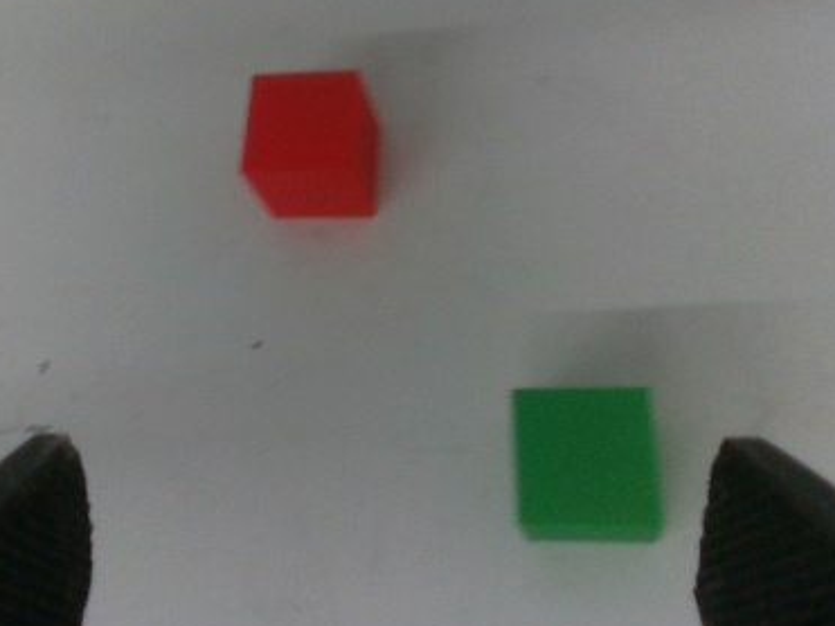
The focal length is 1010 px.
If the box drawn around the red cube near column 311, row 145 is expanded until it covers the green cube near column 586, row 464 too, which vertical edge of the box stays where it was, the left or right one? left
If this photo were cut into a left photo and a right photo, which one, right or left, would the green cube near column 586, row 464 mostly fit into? right
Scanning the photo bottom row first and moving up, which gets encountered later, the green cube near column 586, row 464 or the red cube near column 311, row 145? the red cube
